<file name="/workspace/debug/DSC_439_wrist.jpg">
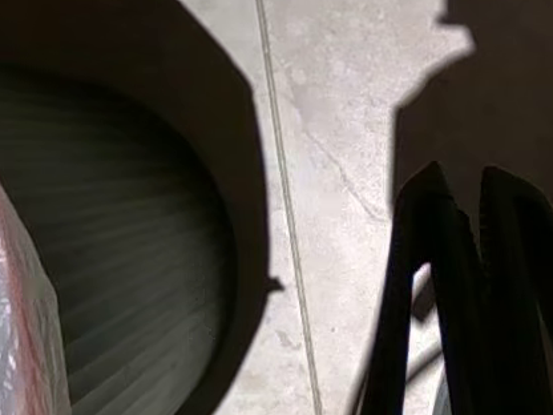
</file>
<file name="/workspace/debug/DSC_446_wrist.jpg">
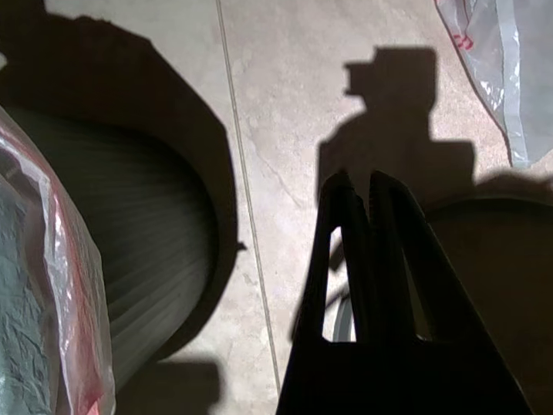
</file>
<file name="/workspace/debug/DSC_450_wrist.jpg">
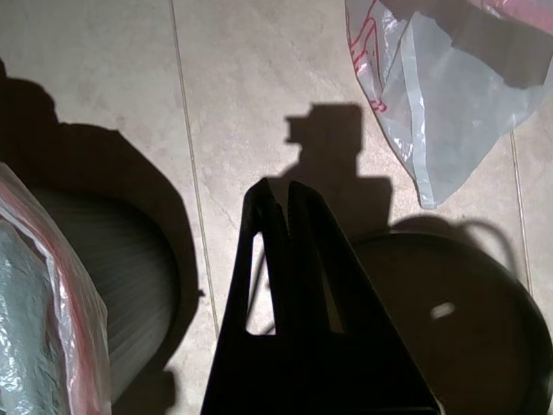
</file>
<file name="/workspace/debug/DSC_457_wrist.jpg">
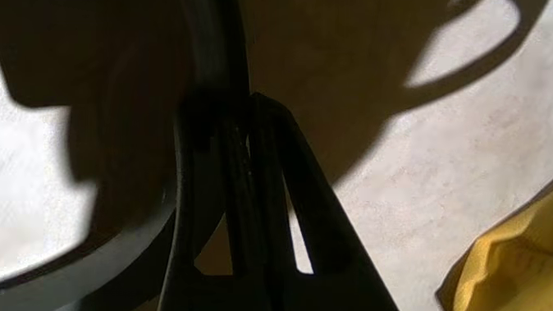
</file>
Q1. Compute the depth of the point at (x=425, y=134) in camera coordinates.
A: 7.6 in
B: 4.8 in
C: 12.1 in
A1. A

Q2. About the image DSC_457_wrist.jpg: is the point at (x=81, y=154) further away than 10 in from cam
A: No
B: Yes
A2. A

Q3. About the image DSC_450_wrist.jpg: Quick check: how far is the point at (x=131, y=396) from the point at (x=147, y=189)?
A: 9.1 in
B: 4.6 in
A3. A

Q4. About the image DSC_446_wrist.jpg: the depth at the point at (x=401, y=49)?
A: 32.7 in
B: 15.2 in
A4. B

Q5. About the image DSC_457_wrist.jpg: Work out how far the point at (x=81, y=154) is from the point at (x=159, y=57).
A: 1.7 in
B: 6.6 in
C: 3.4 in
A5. A

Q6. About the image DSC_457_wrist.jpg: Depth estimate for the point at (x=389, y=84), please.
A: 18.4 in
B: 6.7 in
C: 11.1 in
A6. B

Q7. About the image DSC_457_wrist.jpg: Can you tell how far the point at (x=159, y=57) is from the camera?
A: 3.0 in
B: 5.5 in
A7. B

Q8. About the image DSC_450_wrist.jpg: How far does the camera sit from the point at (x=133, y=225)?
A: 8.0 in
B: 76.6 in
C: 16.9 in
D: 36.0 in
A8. C

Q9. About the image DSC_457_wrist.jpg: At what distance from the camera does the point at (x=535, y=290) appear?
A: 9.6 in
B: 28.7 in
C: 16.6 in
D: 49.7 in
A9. A

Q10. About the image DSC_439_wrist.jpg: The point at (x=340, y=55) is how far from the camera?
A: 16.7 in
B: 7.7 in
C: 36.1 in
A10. A

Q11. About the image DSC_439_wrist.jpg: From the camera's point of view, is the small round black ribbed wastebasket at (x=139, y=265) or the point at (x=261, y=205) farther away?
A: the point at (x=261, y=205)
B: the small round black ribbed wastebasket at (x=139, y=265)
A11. A

